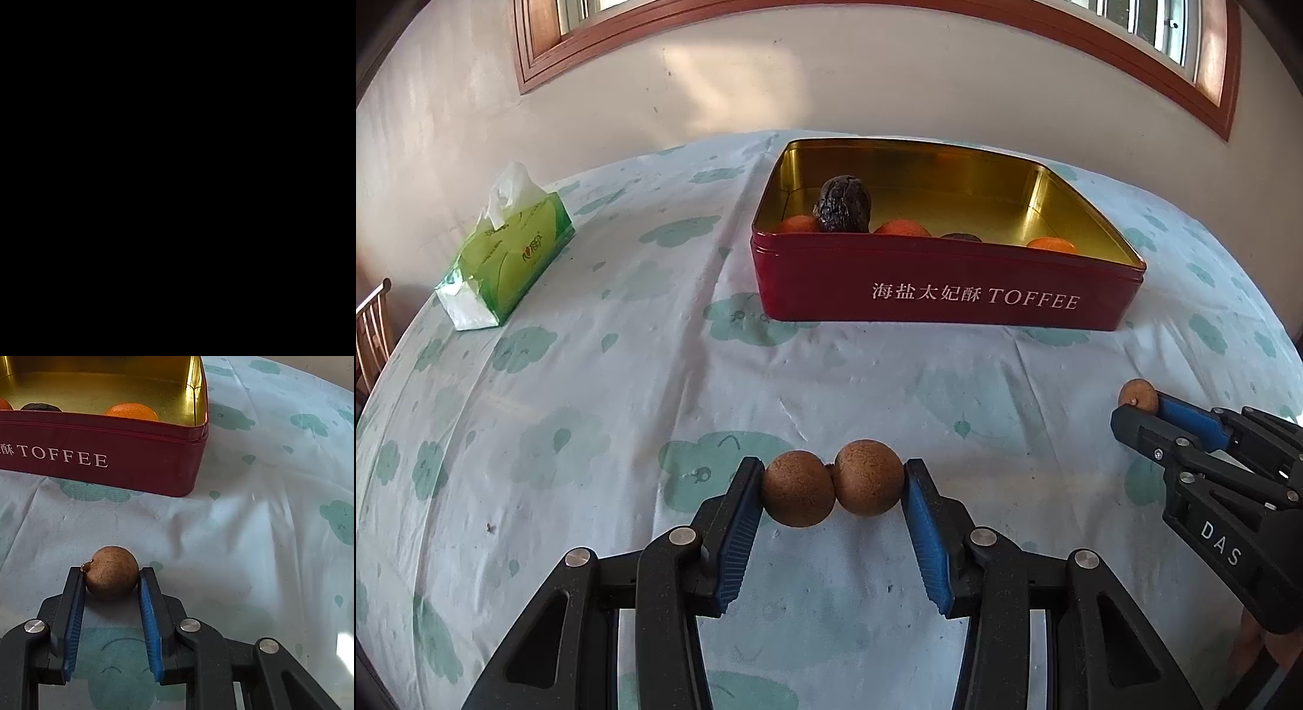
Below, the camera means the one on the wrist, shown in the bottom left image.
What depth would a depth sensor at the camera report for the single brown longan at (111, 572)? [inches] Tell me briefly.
About 4.3 in from the camera.
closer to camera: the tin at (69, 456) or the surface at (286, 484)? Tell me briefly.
The tin at (69, 456) is in front.
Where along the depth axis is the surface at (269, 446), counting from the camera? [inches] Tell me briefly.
I'd estimate 8.6 in.
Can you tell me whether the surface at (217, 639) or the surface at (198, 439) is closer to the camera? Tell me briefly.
Closer: the surface at (217, 639)
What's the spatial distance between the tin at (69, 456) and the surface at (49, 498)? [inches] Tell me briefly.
Best guess: 1.1 in.
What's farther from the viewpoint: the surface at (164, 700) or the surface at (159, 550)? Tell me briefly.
The surface at (159, 550) is deeper.
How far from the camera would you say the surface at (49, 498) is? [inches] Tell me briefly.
Maybe 5.9 in.
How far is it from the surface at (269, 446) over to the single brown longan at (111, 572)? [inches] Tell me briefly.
7.2 in or so.
